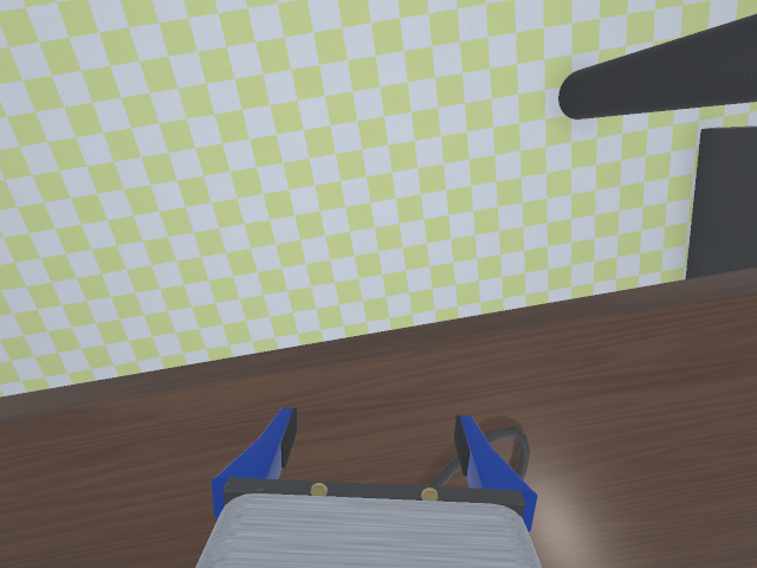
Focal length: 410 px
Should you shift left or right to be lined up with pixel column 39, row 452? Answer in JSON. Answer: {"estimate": "left"}
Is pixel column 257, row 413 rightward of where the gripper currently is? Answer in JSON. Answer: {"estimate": false}
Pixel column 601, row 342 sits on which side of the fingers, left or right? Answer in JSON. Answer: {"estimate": "right"}
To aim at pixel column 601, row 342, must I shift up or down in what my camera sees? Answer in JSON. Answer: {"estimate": "up"}
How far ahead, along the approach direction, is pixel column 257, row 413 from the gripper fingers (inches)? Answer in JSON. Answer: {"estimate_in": 0.8}
